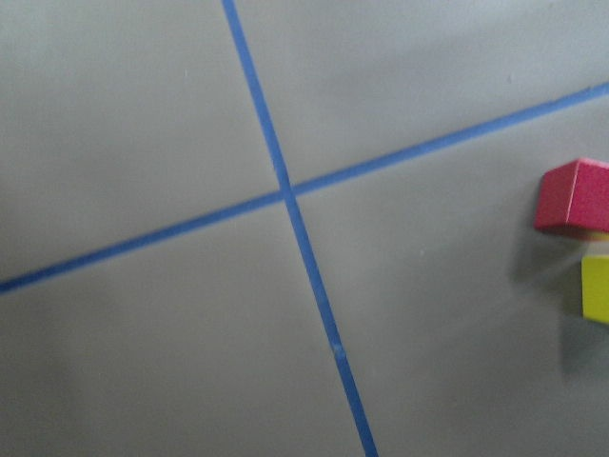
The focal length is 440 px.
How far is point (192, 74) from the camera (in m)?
0.379
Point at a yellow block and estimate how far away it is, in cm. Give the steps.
Position in the image: (595, 266)
Edge pixels: (595, 256), (595, 320)
Span in pixels = 320 - 256 = 64 px
Actual span ≈ 5.0 cm
Distance from the camera = focal length · actual span / span in pixels = 440 · 5.0 / 64 = 34.4 cm
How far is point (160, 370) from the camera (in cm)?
36.7
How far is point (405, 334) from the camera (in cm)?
36.4
